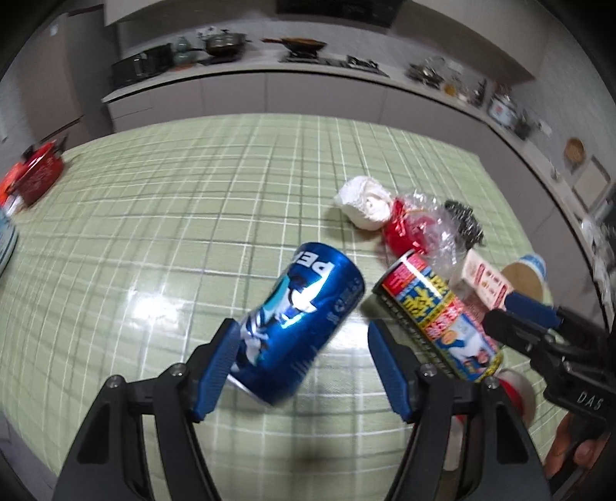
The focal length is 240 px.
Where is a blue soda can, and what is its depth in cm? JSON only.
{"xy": [322, 286], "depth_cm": 14.2}
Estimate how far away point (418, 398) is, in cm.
6.4
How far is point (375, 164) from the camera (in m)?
0.33
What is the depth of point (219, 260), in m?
0.22
